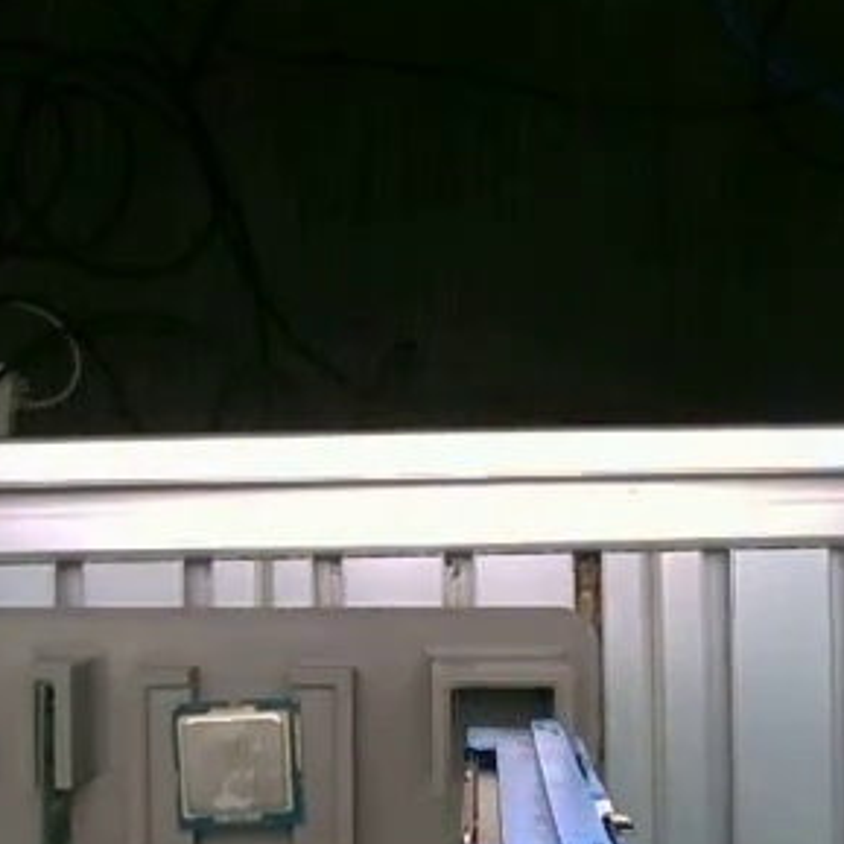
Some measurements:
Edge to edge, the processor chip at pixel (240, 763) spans 0.036 m.
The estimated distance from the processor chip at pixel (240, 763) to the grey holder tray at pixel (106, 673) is 0.050 m.
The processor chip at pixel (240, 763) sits 0.336 m from the camera.
